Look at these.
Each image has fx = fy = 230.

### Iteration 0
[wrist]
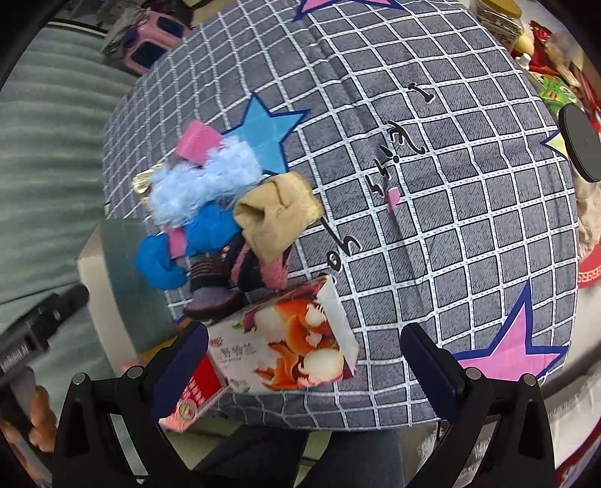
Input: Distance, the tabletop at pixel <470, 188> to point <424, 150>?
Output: Around 5.9 cm, point to point.
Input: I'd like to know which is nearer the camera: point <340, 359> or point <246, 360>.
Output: Point <340, 359> sits closer.
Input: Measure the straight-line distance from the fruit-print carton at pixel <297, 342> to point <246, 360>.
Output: ~6.6 cm

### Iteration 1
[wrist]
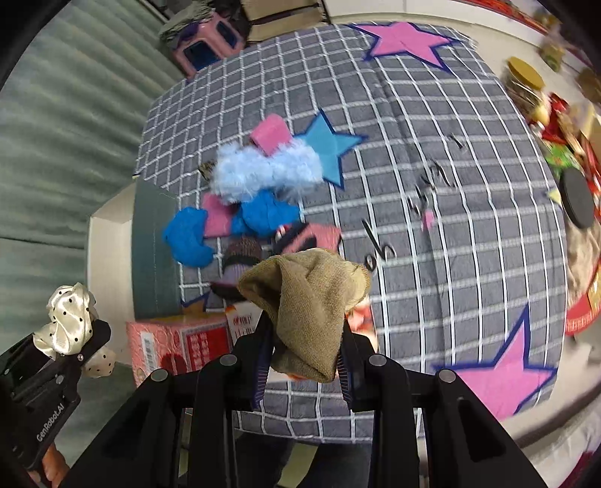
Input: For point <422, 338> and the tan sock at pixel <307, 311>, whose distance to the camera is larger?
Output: Point <422, 338> is deeper.
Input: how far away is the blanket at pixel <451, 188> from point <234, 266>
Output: They're about 28.1 cm apart.
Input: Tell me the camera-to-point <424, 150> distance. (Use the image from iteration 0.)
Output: About 18.9 cm.

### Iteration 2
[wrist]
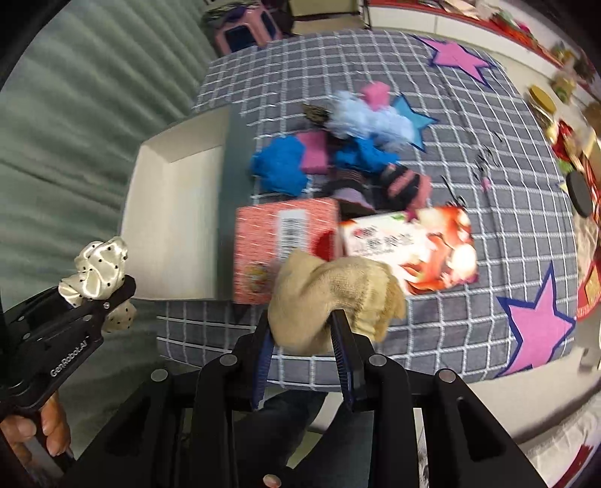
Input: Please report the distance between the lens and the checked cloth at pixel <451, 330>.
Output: Depth: 24.8 cm.

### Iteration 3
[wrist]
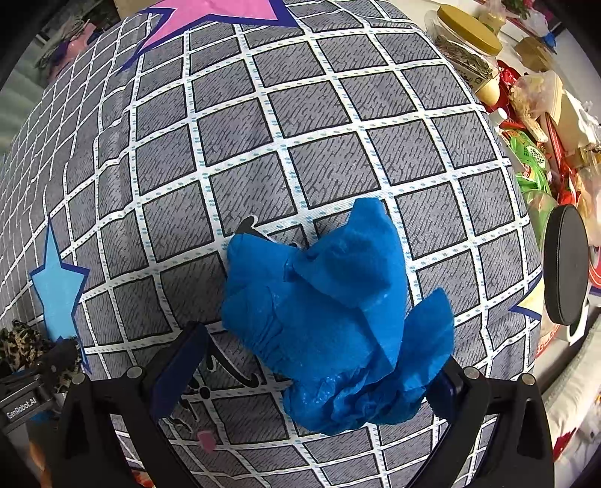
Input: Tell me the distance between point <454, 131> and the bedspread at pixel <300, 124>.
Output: 11.2 cm
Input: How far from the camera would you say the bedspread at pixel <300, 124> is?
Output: Estimated at 12.9 cm.
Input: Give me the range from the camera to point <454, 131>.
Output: 12.4 cm, roughly.
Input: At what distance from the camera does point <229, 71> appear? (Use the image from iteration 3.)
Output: Depth: 12.8 cm.

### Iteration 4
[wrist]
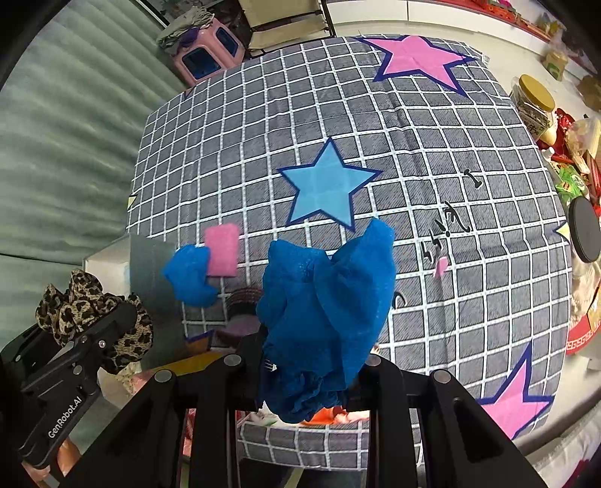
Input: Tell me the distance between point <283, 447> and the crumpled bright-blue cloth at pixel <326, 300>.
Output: Roughly 30.4 cm in a straight line.
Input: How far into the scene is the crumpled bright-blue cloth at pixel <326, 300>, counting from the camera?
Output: 7.6 cm.
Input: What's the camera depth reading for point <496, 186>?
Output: The depth is 21.8 cm.
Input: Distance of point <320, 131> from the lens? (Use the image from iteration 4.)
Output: Roughly 29.2 cm from the viewpoint.
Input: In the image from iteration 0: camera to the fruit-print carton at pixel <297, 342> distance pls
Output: It's 19.1 cm away.
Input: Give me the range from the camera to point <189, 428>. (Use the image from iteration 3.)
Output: Somewhere near 13.1 cm.
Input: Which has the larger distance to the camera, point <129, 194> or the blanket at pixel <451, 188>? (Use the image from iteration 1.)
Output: Point <129, 194>, I'd say.
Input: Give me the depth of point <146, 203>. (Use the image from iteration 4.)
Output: Around 37.8 cm.
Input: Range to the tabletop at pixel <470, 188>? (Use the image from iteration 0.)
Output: Depth: 17.7 cm.
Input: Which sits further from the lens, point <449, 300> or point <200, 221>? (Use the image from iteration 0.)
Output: I think point <200, 221>.
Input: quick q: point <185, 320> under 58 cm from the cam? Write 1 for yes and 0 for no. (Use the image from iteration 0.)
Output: 1
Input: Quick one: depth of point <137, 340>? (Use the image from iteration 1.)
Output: It's roughly 17.0 cm from the lens.
